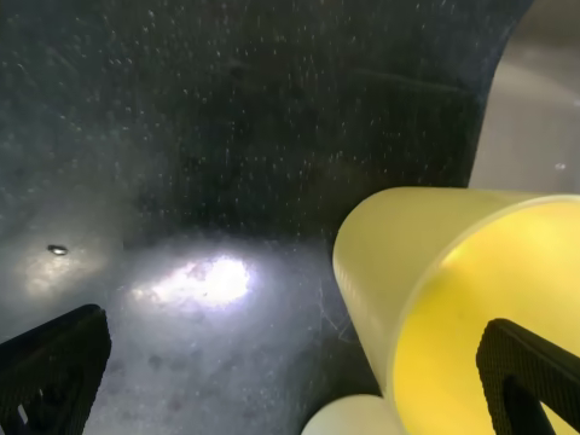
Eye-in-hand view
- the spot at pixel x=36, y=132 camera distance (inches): 5.4
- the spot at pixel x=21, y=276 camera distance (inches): 5.7
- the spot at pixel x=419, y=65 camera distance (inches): 6.4
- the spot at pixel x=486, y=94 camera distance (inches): 6.7
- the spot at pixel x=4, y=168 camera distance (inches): 5.4
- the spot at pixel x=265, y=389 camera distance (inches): 6.9
